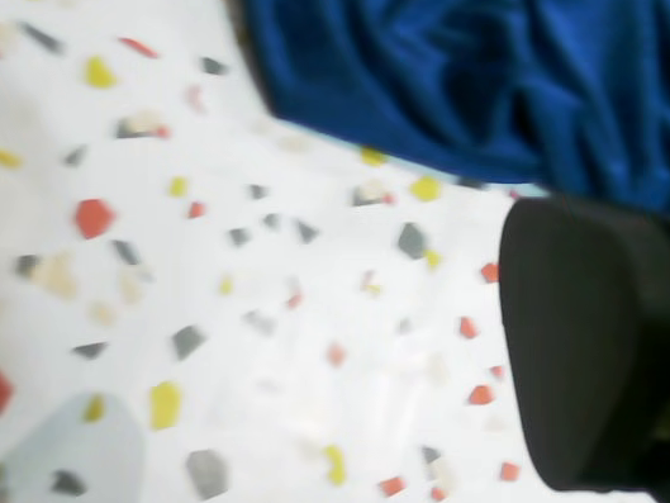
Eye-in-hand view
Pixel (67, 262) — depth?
19.8 cm or so.
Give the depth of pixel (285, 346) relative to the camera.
Around 22.0 cm.
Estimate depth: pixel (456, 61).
Around 28.9 cm.
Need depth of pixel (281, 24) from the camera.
25.9 cm.
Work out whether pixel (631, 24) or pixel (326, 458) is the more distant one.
Looks like pixel (631, 24).
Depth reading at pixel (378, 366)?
I'd say 23.1 cm.
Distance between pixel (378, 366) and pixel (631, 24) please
Approximately 21.3 cm.
